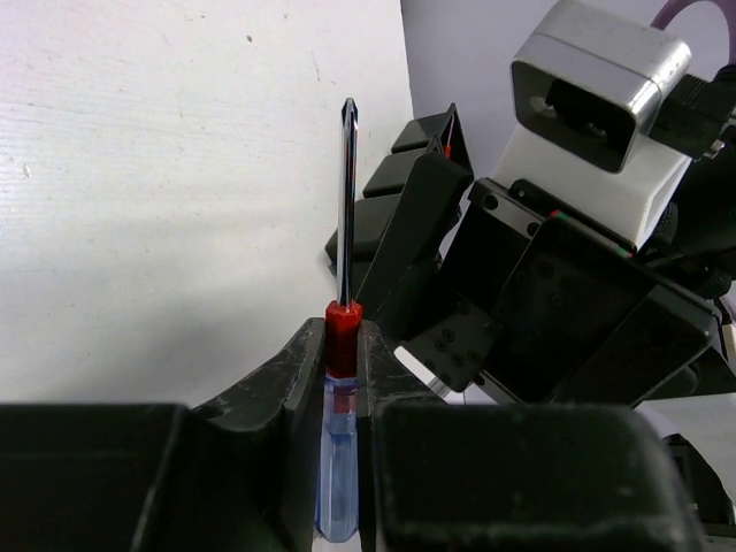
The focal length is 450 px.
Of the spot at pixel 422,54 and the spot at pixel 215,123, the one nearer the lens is the spot at pixel 215,123.
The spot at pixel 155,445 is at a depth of 0.032 m.
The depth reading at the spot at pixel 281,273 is 0.460 m.
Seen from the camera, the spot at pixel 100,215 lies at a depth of 0.304 m.
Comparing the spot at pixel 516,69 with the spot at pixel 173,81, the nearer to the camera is the spot at pixel 516,69.
